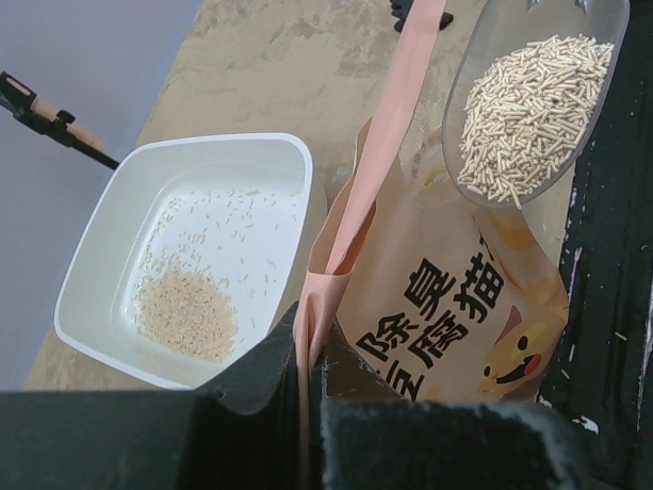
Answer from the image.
Question: Tell me which of pixel (71, 374) and pixel (610, 102) sits nearer to the lens. Tell me briefly.
Answer: Pixel (71, 374) and pixel (610, 102) differ in depth, and the closer of them is pixel (610, 102).

Question: Identify the one closer to the camera: pixel (422, 159) or pixel (263, 267). Tell me briefly.
Answer: Of pixel (422, 159) and pixel (263, 267), the shallower in depth is pixel (422, 159).

Question: How far away does pixel (148, 121) sit from the point where this was shot? No need to be exact. Tell me briefly.
Answer: From the viewpoint of this photo, pixel (148, 121) is 76 centimeters away.

Question: What is the depth value of pixel (104, 102)? No need to be exact. Tell me briefly.
Answer: Pixel (104, 102) sits 74 centimeters from the camera.

Question: How far back from the lens is pixel (12, 129)? No need to be exact. Tell me briefly.
Answer: The range from the camera to pixel (12, 129) is 63 centimeters.

